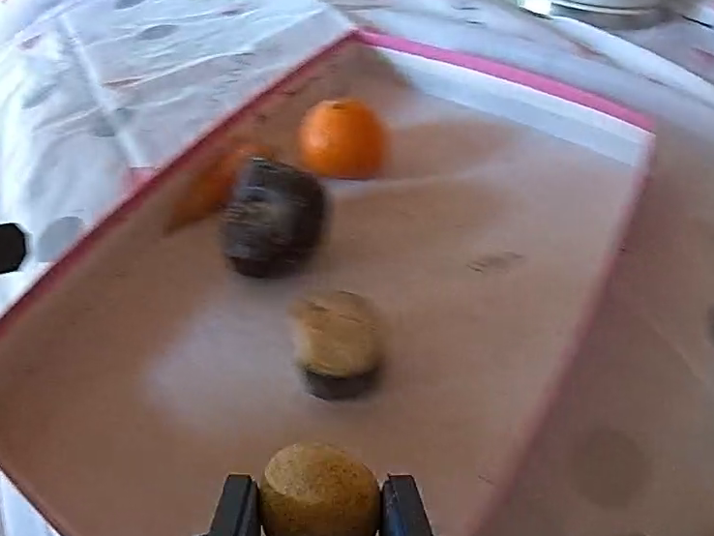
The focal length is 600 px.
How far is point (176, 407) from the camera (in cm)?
21.8
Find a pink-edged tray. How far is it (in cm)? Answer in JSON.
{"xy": [553, 326], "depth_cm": 22.1}
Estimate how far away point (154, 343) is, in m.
0.236
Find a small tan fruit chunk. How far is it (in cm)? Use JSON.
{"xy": [316, 510], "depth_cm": 10.1}
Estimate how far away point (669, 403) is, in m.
0.199
